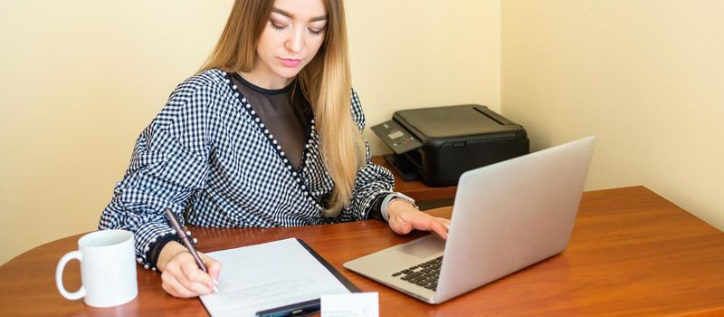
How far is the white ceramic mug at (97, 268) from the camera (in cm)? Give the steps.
Opposite edges: (55, 271), (137, 271)
Real size ≈ 12.7 cm
Apparent size = 137 − 55 = 82 px
Focal length ≈ 790 px
Distance = focal length × real size / apparent size = 790 × 12.7 / 82 = 122.4 cm
